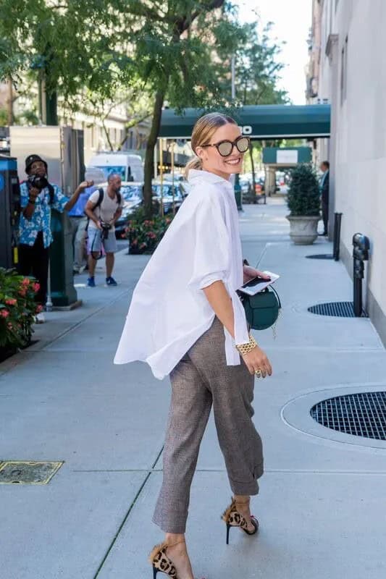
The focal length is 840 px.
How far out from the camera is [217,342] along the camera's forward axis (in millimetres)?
3301

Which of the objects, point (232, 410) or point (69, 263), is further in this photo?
point (69, 263)

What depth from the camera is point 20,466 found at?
15.9ft

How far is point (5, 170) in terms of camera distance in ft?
27.3

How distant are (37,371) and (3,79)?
225 inches

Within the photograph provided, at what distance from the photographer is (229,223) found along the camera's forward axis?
129 inches

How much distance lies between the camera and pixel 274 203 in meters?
46.1

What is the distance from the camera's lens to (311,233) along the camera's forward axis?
18.7 meters

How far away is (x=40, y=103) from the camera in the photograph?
40.9 feet

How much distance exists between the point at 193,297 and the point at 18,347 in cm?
497

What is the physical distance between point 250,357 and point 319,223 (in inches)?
979

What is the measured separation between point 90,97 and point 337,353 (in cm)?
914

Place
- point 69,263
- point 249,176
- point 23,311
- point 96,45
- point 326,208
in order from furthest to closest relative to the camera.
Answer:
point 249,176
point 326,208
point 96,45
point 69,263
point 23,311

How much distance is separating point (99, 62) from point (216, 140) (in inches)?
417

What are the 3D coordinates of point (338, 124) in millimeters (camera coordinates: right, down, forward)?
(3090, -3497, 17891)

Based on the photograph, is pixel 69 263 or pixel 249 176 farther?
pixel 249 176

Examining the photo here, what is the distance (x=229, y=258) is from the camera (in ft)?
10.6

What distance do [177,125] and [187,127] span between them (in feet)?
0.87

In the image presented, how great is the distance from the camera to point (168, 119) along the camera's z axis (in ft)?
67.4

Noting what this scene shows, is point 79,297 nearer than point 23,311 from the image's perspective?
No

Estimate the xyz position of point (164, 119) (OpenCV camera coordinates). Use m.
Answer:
(-0.69, -4.15, 20.59)

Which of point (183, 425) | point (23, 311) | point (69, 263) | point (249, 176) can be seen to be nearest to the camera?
point (183, 425)

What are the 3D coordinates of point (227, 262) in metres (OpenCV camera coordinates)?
(0.13, -0.10, 3.23)
